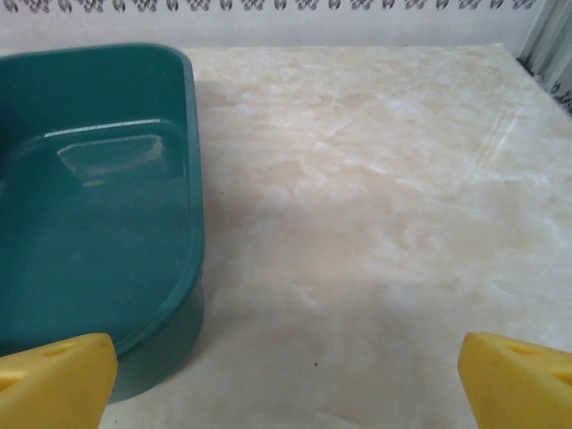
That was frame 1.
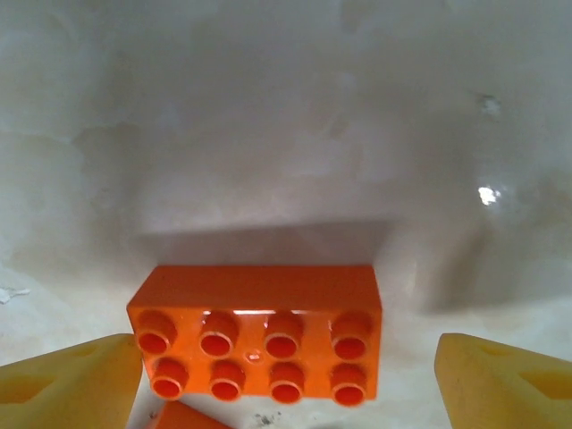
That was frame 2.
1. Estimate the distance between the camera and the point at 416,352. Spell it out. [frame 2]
four inches
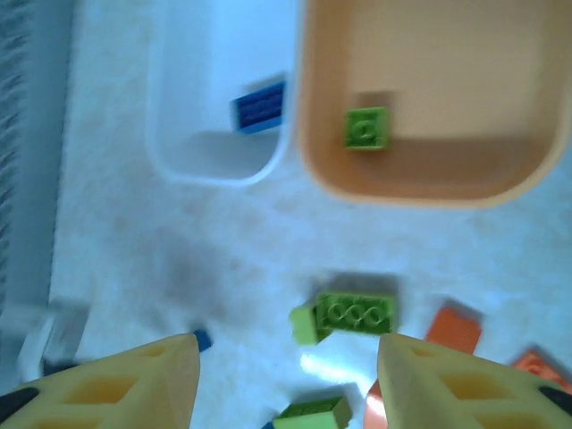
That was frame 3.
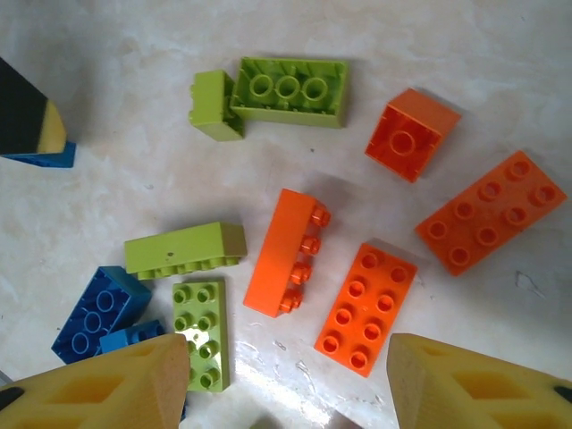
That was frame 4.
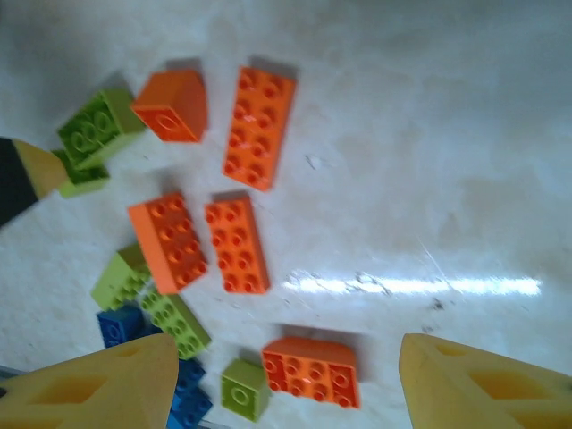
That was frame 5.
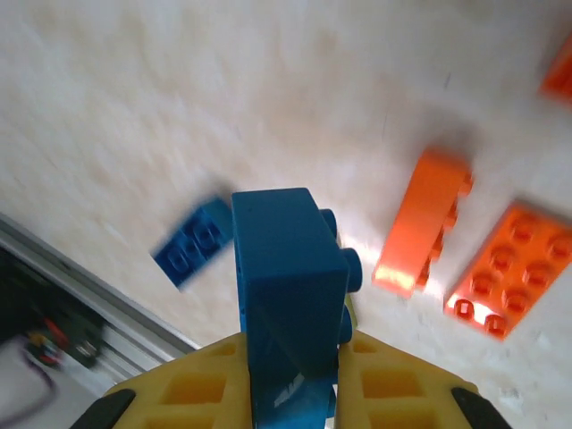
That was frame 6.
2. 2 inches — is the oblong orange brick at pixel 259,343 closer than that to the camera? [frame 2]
nope
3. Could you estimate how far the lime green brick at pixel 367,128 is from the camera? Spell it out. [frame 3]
eleven inches
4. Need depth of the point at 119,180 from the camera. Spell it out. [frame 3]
nineteen inches
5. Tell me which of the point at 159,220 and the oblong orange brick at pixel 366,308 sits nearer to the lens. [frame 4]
the oblong orange brick at pixel 366,308
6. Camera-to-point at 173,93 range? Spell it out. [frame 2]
three inches
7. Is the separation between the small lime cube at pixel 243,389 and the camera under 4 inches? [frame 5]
nope
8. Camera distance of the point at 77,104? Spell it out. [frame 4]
eleven inches
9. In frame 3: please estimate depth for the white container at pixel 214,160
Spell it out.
fifteen inches
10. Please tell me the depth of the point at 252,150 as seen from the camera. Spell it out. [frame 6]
eight inches
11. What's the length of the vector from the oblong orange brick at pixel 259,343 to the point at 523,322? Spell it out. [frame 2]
three inches
